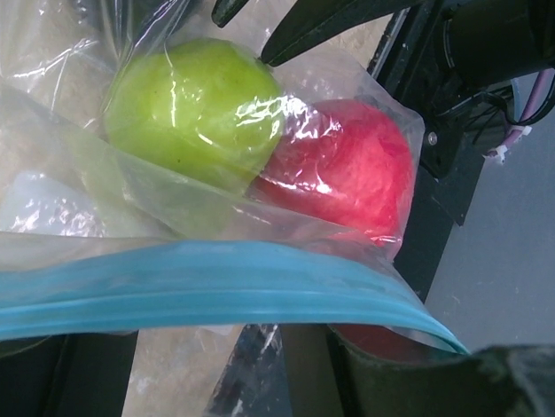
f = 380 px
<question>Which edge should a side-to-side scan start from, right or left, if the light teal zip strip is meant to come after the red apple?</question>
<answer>right</answer>
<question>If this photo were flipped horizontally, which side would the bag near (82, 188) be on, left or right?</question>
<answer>right</answer>
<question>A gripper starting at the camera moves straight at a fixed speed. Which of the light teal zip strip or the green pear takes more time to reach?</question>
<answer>the green pear</answer>
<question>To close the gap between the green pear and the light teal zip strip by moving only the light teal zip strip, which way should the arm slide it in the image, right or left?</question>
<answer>right</answer>
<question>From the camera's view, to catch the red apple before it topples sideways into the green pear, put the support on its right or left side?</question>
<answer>left</answer>
